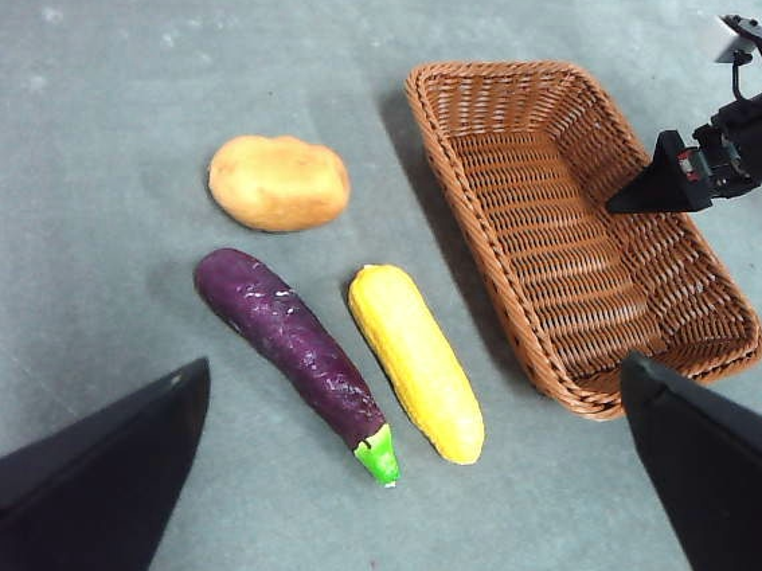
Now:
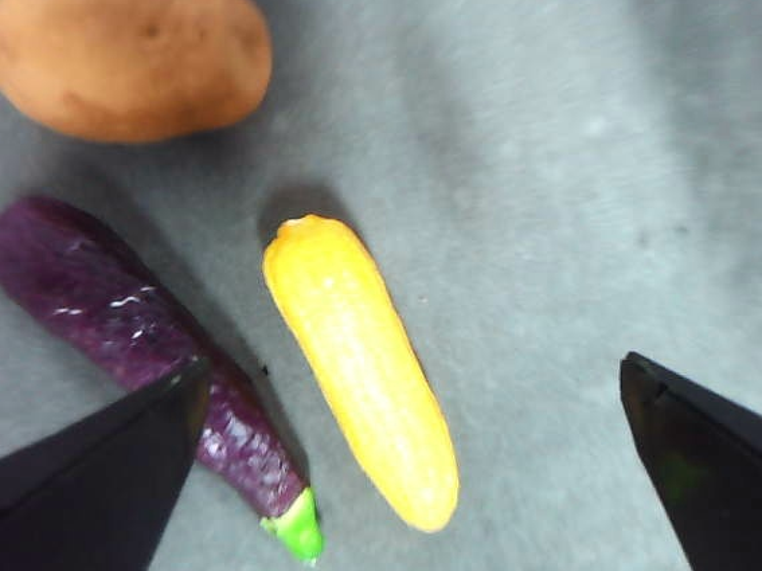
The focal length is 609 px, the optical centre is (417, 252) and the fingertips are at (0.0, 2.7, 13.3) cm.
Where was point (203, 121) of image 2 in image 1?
[319, 213]
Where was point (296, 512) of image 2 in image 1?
[381, 436]
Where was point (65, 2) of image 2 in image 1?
[259, 148]
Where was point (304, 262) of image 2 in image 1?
[377, 283]
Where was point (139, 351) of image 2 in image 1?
[291, 320]
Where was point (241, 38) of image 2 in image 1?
[339, 173]
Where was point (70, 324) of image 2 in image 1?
[254, 302]
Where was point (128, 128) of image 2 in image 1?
[282, 212]
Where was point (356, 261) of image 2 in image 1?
[409, 287]
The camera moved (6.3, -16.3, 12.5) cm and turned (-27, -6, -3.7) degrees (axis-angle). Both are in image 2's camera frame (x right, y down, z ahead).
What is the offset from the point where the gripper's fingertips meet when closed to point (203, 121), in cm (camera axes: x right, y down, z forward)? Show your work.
Match in image 1: (319, 213)
Lens distortion: small
With the camera's turn undone = (319, 213) rotated by (27, 6, 3.7) degrees = (388, -112)
Parallax in y = -112 - 121 = -233 px
Pixels from centre = -112 - 252 = -364 px
Depth = (focal length * move down - pixels from centre * move ahead) / parallax = (609 * (-16.3) - (-364) * 12.5) / (-233) = (-9926.7 - (-4550)) / (-233) = -5376.7 / (-233) = 23.1 cm
Right of the camera = (x - centre x) * depth / focal length = (203 - 417) * 23.1 / 609 = -8.1 cm
Down from the camera = (y - centre y) * depth / focal length = (121 - 252) * 23.1 / 609 = -5.0 cm
From the fingertips = (right, down, depth) - fingertips = (-8.1, -5.0, 23.1) - (0.0, 2.7, 13.3) = (-8.1, -7.7, 9.8) cm
Between the fingers? no
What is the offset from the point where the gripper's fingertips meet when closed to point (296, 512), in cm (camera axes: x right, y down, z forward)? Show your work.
Match in image 1: (381, 436)
Lens distortion: small
With the camera's turn undone = (381, 436) rotated by (27, 6, 3.7) degrees = (444, 142)
Parallax in y = 142 - 512 = -370 px
Pixels from centre = 142 - 252 = -110 px
Depth = (focal length * move down - pixels from centre * move ahead) / parallax = (609 * (-16.3) - (-110) * 12.5) / (-370) = (-9926.7 - (-1375)) / (-370) = -8551.7 / (-370) = 23.1 cm
Right of the camera = (x - centre x) * depth / focal length = (296 - 417) * 23.1 / 609 = -4.6 cm
Down from the camera = (y - centre y) * depth / focal length = (512 - 252) * 23.1 / 609 = 9.9 cm
From the fingertips = (right, down, depth) - fingertips = (-4.6, 9.9, 23.1) - (0.0, 2.7, 13.3) = (-4.6, 7.2, 9.8) cm
Between the fingers? no
